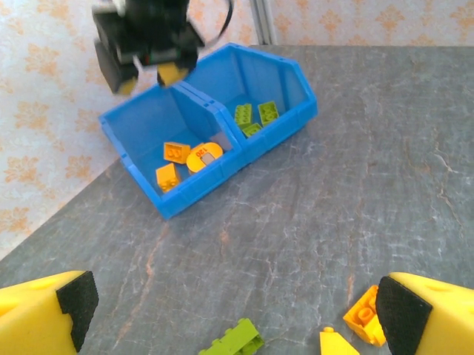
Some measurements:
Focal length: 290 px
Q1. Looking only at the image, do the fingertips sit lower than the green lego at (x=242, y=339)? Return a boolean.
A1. False.

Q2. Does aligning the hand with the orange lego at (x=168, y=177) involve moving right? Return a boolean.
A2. False

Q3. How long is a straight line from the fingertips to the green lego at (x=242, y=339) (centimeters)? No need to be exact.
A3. Around 22 cm to the green lego at (x=242, y=339).

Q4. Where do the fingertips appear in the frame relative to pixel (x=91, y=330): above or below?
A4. The fingertips appear above pixel (x=91, y=330) in the frame.

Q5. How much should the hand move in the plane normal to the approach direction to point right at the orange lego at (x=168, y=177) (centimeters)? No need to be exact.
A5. Move the gripper 11 cm left and 13 cm down.

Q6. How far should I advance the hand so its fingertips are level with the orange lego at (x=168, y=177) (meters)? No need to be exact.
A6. 0.35 m from the fingertips.

